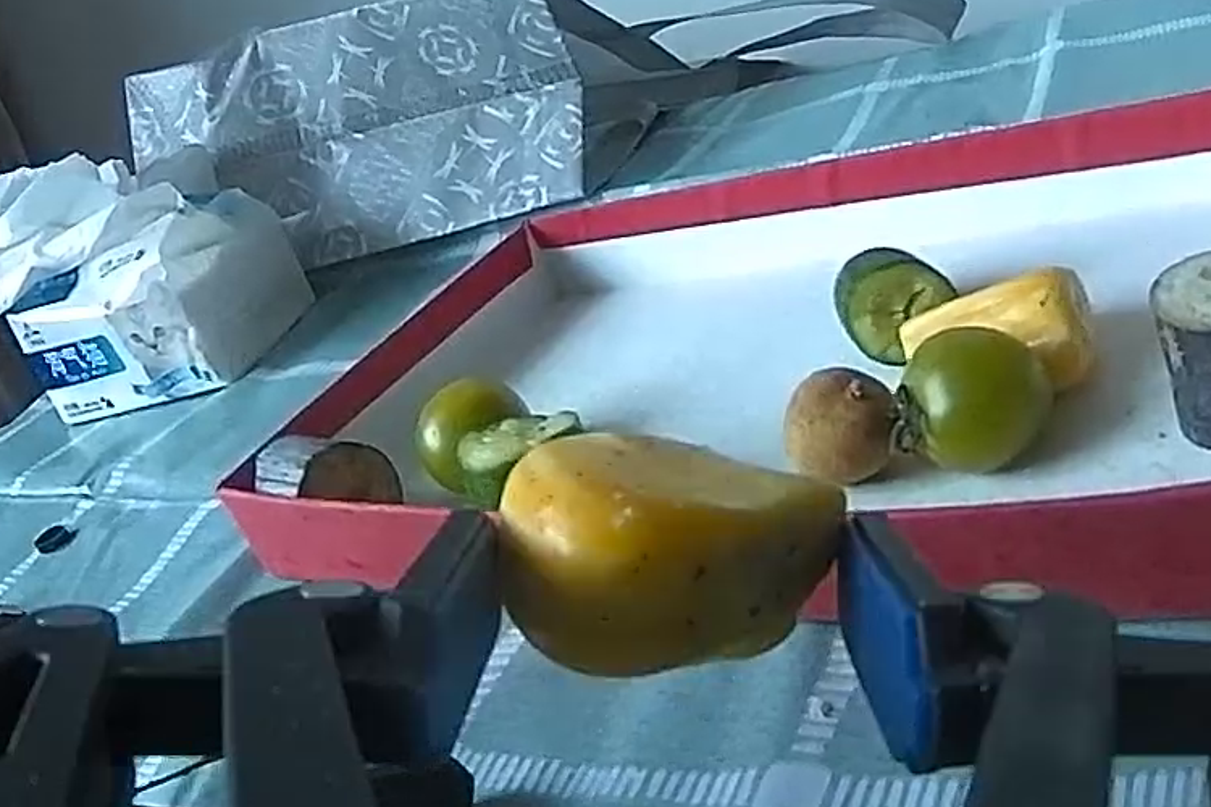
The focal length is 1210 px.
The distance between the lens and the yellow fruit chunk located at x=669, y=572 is 12.1 centimeters.
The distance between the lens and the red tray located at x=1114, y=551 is 20.0 centimeters.
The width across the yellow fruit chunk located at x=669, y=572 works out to 3.5 centimeters.
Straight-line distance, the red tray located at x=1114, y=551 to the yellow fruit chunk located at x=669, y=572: 11.4 centimeters.
